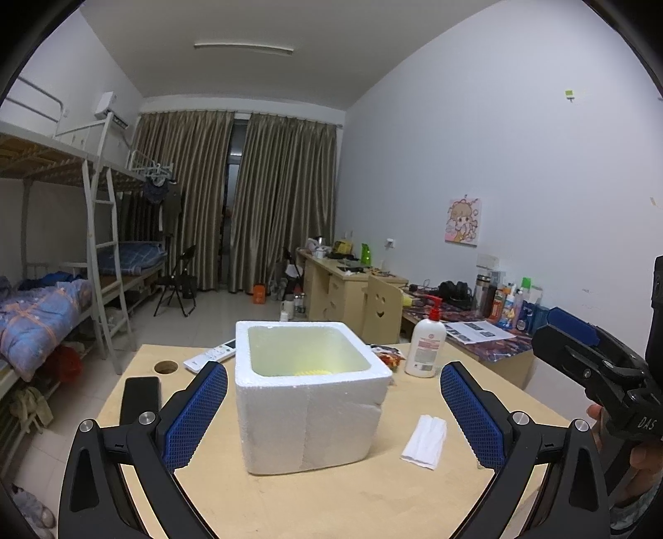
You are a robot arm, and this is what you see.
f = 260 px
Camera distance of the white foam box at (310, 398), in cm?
approximately 24.7 centimeters
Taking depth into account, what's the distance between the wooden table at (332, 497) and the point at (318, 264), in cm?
approximately 229.2 centimeters
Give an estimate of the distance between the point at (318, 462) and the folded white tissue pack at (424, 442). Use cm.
approximately 18.0 centimeters
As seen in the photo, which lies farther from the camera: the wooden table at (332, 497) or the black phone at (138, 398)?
the black phone
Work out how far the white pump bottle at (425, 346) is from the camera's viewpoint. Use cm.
approximately 55.0 centimeters
